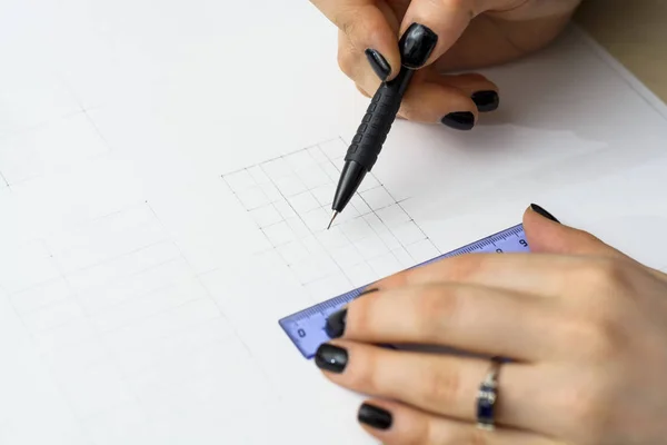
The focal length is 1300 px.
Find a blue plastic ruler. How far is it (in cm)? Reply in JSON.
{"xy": [318, 313], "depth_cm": 42.8}
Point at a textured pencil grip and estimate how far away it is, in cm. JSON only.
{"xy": [377, 121], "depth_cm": 46.5}
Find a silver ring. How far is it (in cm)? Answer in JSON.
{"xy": [488, 397], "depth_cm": 38.2}
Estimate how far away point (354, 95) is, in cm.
51.7
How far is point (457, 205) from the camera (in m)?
0.475
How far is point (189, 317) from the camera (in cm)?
42.3
